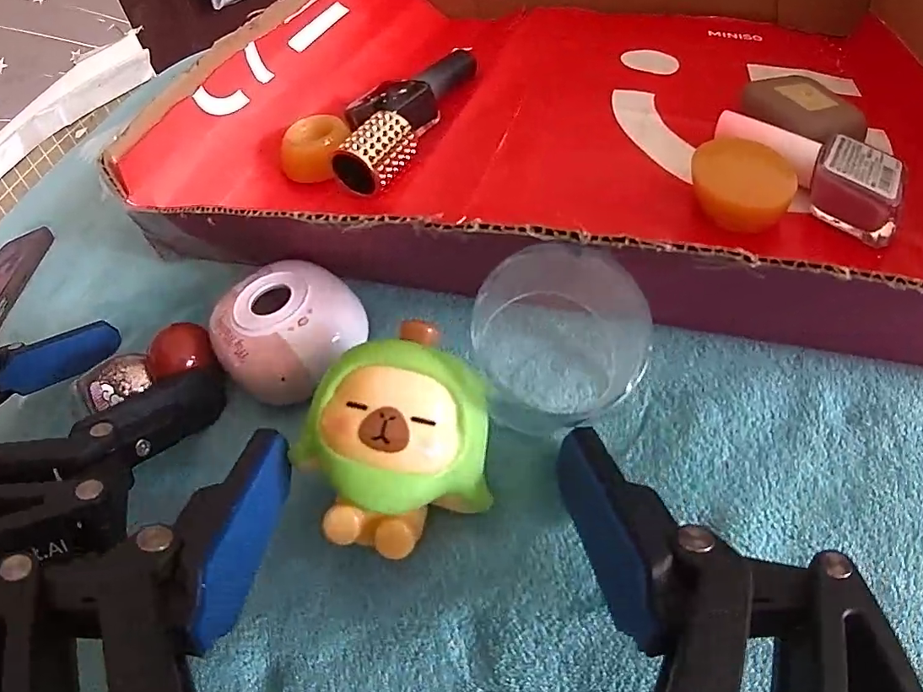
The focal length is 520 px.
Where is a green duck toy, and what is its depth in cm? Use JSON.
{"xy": [395, 428], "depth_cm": 9.8}
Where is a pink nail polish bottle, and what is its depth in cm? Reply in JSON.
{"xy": [859, 181], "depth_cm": 11.9}
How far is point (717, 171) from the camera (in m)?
0.143
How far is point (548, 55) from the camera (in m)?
0.257
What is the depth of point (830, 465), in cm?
9.3
